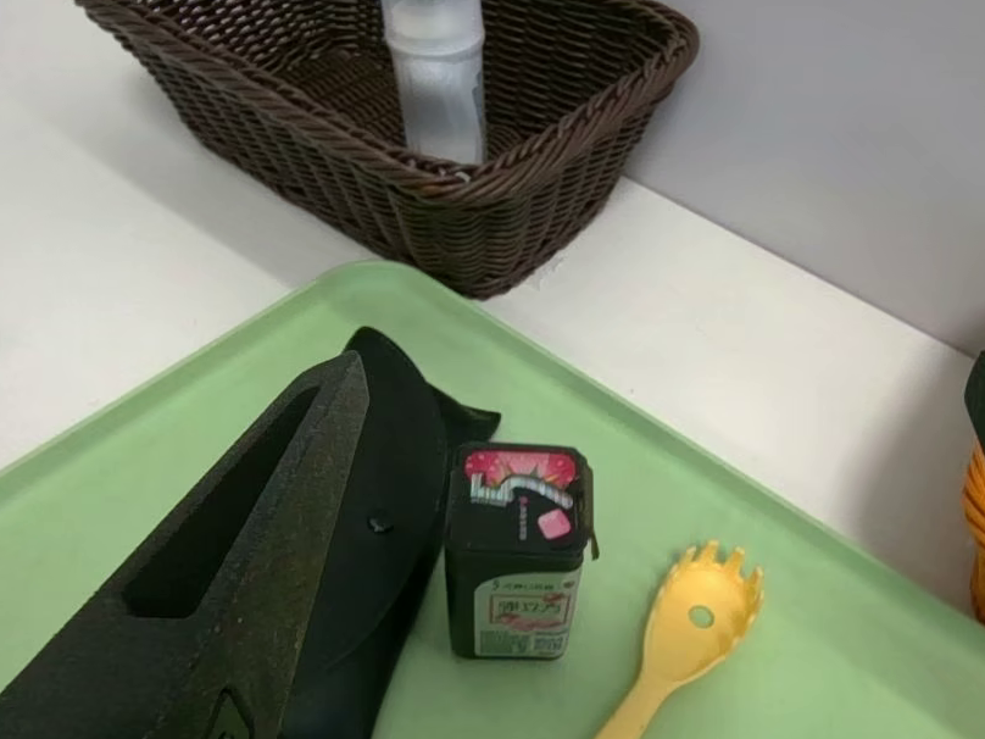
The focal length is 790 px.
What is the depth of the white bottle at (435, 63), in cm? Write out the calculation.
Physical span ~ 3.5 cm
Endpoints: (395, 68), (480, 59)
Span in pixels = sqrt((480 - 395)**2 + (68 - 59)**2) = 85 px
Distance = focal length * physical span / span in pixels = 790 * 3.5 / 85 = 32.5 cm
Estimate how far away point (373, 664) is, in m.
0.261
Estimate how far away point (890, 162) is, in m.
0.393
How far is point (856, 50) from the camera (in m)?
0.370
